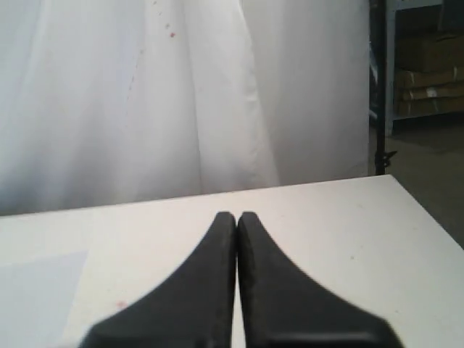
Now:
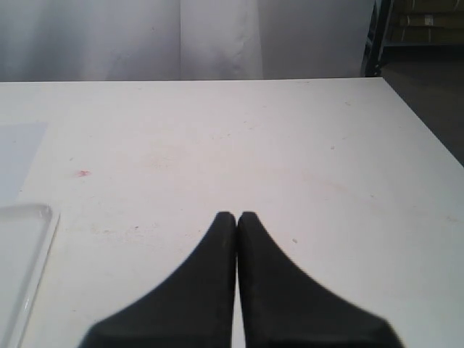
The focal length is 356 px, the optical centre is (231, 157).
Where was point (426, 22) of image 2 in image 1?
[429, 94]
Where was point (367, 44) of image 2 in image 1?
[372, 141]
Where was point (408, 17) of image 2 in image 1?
[410, 92]
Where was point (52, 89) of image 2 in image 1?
[89, 221]
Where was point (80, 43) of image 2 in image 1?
[111, 171]
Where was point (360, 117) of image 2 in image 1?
[376, 221]
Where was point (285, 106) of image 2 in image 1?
[302, 215]
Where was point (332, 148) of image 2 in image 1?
[353, 259]
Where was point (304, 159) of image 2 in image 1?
[327, 275]
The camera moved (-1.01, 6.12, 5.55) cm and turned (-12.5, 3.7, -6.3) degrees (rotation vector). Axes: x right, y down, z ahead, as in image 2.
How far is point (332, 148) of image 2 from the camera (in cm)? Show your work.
Same point in image 1: (353, 259)
Lens distortion: small
Corrected for the turn = (353, 259) rotated by (12.5, -3.7, 6.3) degrees = (316, 188)
Parallax in y = 188 - 148 = 40 px
Pixels from centre = 188 - 157 = 31 px
Depth = (focal length * move down - pixels from centre * move ahead) / parallax = (356 * 6.12 - 31 * 5.55) / 40 = (2178.72 - 172.05) / 40 = 2006.67 / 40 = 50.2 cm
